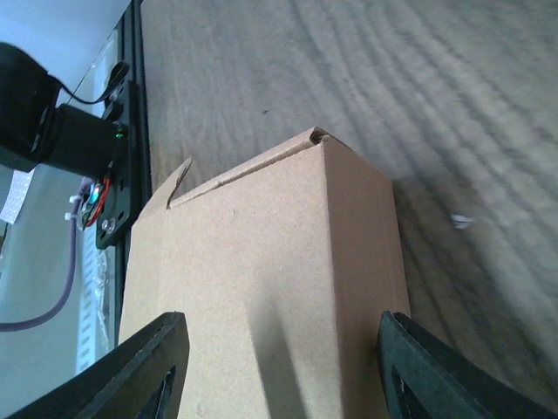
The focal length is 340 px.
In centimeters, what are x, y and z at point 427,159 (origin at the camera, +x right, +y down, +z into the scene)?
(6.1, -2.0, 13.9)

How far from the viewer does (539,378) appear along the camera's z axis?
9.9 centimetres

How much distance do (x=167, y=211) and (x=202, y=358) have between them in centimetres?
7.7

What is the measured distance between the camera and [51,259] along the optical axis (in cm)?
45.3

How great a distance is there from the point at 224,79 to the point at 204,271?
183 millimetres

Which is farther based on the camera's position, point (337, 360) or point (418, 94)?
point (418, 94)

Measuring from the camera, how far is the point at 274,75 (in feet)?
0.733

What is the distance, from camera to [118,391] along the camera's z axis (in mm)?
62

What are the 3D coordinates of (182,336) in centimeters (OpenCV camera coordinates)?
(-2.7, 3.6, 9.5)

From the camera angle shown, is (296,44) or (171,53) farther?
(171,53)

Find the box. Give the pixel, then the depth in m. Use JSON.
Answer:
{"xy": [271, 279], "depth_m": 0.106}

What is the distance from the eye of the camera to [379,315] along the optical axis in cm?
10.4

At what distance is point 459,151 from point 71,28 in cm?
62.5

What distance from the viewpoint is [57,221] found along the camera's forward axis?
0.481 metres

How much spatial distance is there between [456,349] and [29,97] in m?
0.342

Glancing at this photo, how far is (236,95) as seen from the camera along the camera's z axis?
248 millimetres

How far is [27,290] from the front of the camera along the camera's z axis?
0.495 m

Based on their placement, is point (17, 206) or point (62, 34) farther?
point (17, 206)
